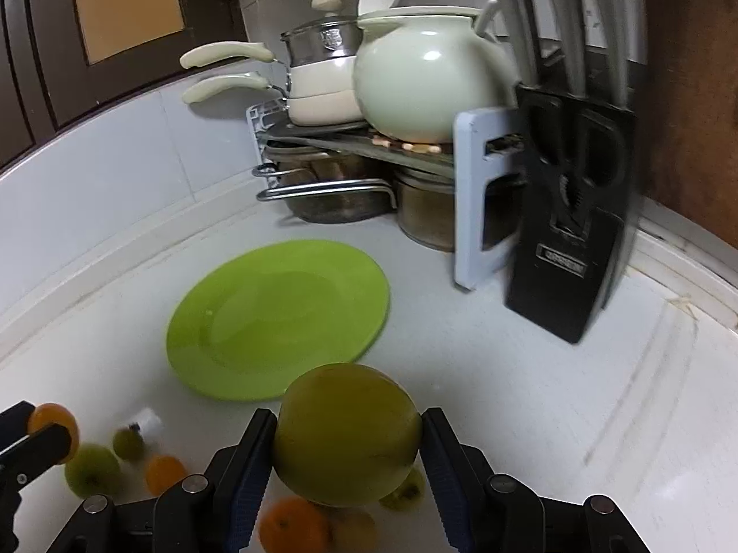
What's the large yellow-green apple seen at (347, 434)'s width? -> 4.4 cm
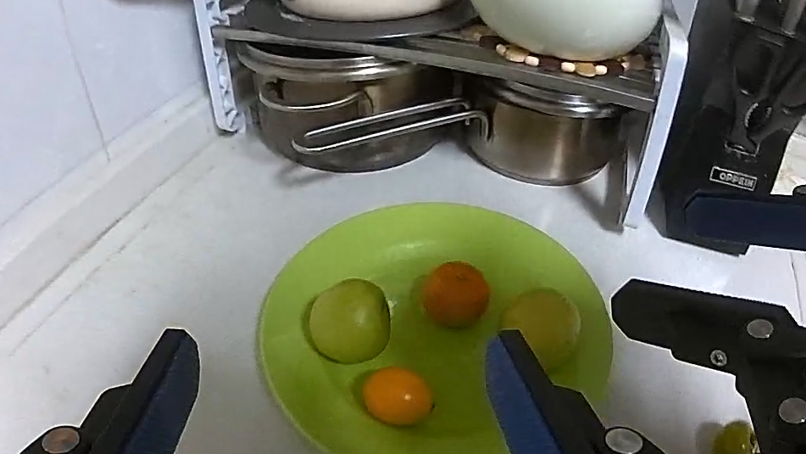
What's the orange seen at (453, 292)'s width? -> 4.2 cm
